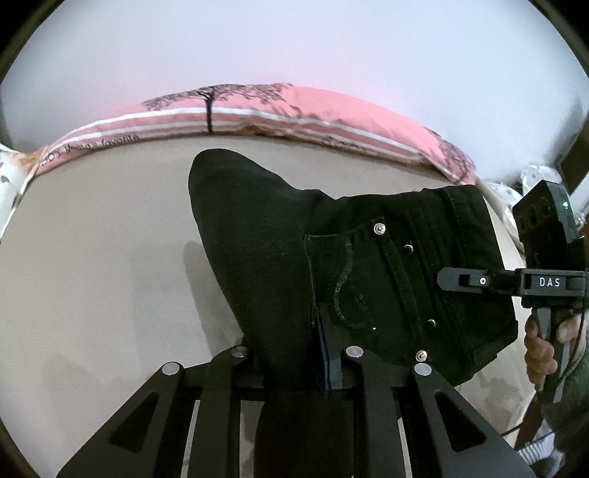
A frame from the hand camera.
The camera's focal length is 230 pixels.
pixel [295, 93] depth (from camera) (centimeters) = 31.9
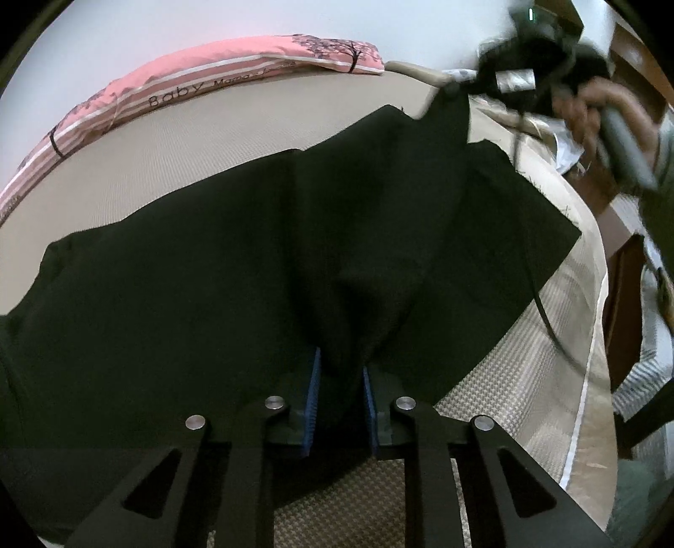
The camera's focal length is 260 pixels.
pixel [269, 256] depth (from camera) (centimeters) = 14.1
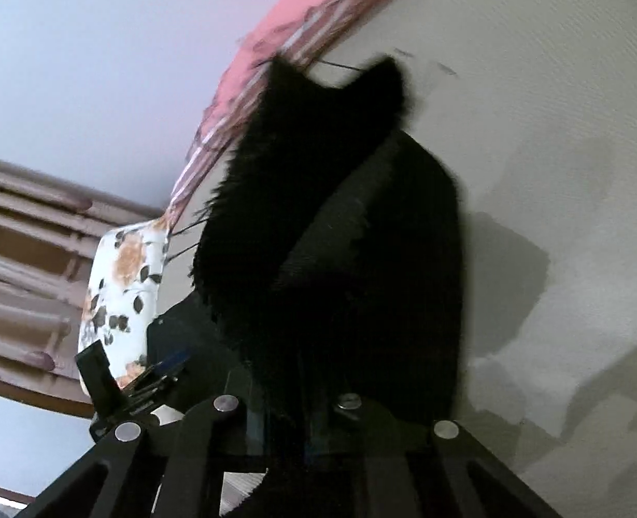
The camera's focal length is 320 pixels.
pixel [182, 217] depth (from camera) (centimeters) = 83.2
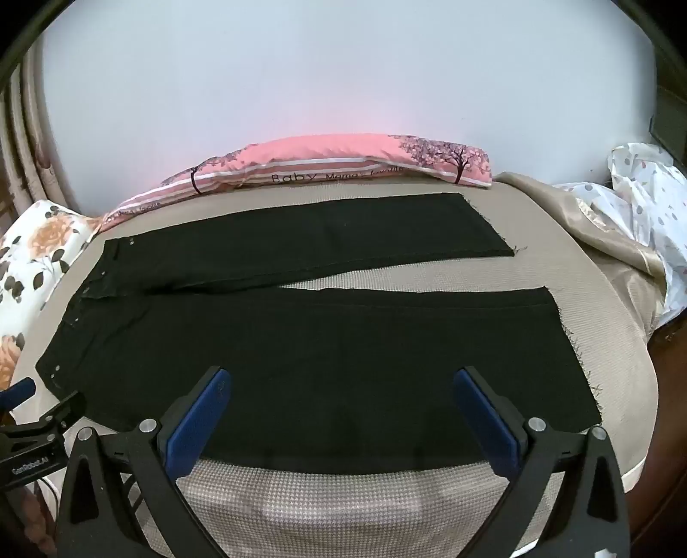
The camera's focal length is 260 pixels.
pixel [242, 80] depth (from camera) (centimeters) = 47.4
